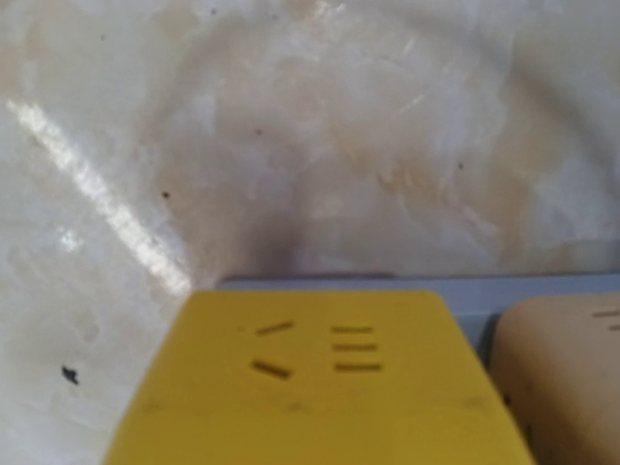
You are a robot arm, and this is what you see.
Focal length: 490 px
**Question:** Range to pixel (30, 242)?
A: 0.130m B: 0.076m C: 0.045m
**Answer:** A

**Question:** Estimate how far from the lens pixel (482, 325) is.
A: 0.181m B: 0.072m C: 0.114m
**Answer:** C

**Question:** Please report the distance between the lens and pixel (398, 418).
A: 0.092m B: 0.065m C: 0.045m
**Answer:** B

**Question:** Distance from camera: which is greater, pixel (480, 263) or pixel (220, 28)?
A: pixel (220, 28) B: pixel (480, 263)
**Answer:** B

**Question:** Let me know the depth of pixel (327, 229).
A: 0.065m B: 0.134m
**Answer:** B

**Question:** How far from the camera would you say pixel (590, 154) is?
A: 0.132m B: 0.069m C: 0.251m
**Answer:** A

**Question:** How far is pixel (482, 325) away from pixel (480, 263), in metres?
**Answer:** 0.030m

